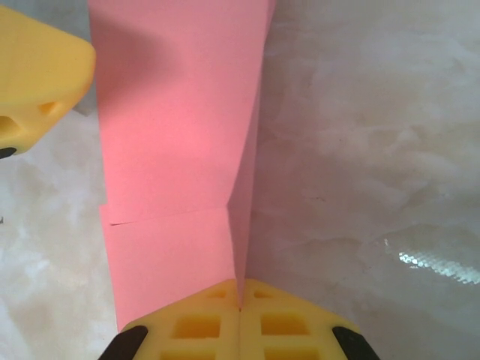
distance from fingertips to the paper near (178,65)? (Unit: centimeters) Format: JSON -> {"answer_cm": 9.1}
